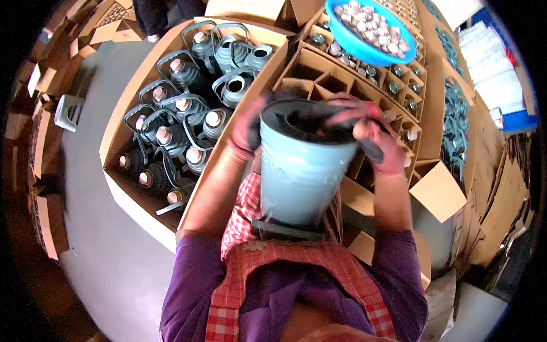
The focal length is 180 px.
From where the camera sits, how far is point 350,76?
1.729 feet

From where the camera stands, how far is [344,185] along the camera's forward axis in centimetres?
60.1

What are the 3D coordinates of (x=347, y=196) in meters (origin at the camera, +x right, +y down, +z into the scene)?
(0.288, 0.093, 0.619)

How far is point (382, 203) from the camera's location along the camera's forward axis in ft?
0.892

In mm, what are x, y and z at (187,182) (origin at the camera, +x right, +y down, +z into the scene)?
(-274, 34, 535)

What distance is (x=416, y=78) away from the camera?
503 mm

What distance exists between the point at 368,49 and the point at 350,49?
0.071 metres

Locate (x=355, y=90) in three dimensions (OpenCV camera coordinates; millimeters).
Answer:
(317, -307, 557)

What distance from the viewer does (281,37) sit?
1.491ft

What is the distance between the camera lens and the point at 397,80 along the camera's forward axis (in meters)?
0.515

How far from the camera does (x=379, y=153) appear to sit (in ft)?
0.603

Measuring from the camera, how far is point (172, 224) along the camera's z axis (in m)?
0.437

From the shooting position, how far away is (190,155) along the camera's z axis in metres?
0.482
